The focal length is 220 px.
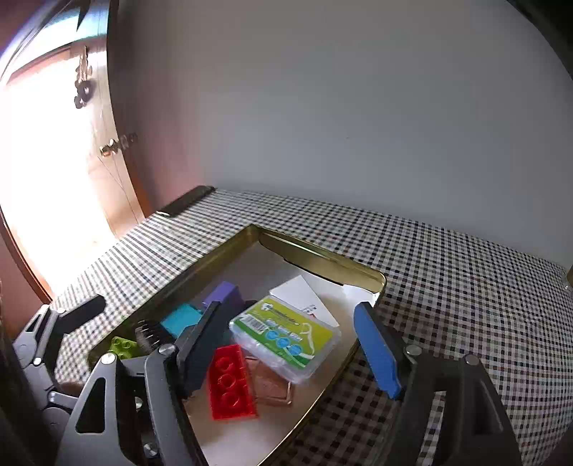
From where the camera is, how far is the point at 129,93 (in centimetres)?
53.8

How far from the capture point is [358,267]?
0.731 feet

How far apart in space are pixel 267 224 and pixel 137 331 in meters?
0.283

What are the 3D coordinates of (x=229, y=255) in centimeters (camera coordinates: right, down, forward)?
(-7.9, 1.1, 28.3)

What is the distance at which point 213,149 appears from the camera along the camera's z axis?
538 mm

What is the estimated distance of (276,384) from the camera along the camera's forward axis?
0.509ft

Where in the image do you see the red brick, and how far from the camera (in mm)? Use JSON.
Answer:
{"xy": [231, 382], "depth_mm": 138}

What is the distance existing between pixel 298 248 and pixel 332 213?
0.558 ft

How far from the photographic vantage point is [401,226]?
36.0 centimetres

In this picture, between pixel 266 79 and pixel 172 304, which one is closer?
pixel 172 304

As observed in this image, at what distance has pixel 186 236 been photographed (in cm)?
39.2

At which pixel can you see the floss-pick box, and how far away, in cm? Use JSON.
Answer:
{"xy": [287, 337], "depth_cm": 15.2}

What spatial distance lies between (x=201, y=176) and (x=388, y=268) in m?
0.588

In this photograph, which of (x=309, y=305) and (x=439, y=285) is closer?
(x=309, y=305)

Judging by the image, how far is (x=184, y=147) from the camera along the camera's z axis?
585mm

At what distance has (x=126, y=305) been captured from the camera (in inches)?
10.07

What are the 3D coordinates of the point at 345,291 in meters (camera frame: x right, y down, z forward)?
(0.066, 0.053, 0.247)

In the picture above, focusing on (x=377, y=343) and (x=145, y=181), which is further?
(x=145, y=181)

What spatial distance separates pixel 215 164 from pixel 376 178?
430 mm

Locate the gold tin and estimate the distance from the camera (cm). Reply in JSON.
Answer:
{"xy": [322, 258], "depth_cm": 25.4}
